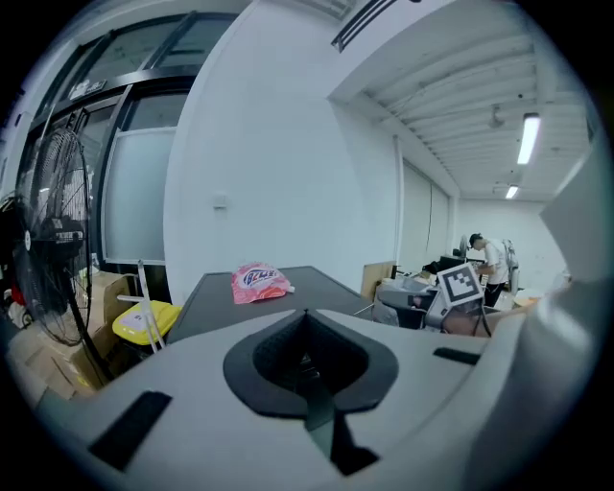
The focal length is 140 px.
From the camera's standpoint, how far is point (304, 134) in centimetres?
102.4

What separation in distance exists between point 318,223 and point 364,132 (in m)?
1.169

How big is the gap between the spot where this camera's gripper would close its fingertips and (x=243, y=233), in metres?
0.950

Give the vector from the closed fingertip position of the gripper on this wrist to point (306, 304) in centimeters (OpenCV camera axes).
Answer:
(-0.4, 15.0, 33.3)

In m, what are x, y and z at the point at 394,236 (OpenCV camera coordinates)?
(1.144, -0.065, 1.677)

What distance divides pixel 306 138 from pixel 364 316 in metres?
1.264

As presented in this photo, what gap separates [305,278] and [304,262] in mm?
493

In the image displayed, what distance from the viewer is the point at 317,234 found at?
3.889 feet

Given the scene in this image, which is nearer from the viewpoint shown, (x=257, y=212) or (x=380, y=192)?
(x=257, y=212)

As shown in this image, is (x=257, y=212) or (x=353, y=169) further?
(x=353, y=169)

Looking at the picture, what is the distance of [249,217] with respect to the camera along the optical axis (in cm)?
95.2

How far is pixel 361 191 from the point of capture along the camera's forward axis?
4.393 feet

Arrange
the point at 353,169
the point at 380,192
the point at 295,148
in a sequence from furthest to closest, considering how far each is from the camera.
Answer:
the point at 380,192 → the point at 353,169 → the point at 295,148

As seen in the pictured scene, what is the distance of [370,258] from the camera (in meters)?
1.509

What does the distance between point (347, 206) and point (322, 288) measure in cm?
93.7

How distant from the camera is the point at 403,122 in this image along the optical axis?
141.9 centimetres

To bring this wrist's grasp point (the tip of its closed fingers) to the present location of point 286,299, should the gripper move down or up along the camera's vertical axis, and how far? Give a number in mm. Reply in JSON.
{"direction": "down", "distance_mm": 145}

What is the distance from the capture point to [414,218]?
7.153ft

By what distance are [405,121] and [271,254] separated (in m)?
2.404

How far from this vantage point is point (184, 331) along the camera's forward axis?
25.4cm

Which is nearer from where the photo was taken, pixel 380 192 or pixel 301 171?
pixel 301 171

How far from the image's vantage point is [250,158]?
35.27 inches

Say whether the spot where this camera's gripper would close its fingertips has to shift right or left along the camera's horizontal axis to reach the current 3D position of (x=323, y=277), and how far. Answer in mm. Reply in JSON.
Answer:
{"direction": "right", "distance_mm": 82}

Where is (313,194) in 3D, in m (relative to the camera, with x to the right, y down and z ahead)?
(0.064, -0.380, 1.127)

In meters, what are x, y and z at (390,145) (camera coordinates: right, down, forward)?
(1.107, -1.247, 1.506)

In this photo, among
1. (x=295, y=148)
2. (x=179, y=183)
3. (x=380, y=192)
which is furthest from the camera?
(x=380, y=192)

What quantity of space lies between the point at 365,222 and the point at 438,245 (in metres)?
3.263
